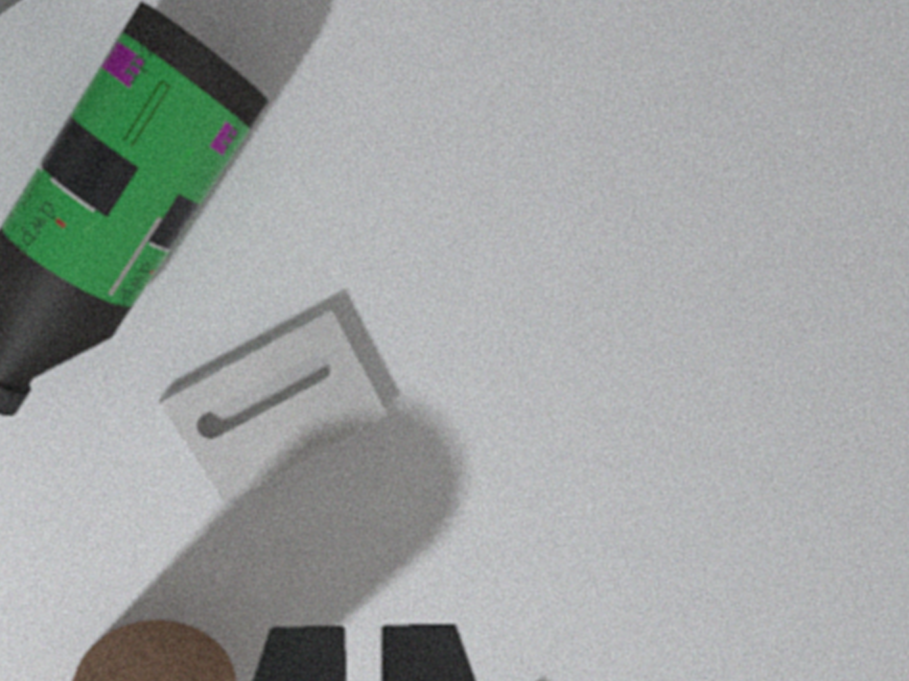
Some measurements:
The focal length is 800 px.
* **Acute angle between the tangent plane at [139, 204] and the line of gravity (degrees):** 67
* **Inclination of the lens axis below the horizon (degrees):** 71
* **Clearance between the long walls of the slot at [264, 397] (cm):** 1.5
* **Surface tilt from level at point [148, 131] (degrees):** 1
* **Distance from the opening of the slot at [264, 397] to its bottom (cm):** 1.0
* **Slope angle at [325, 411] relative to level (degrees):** 0
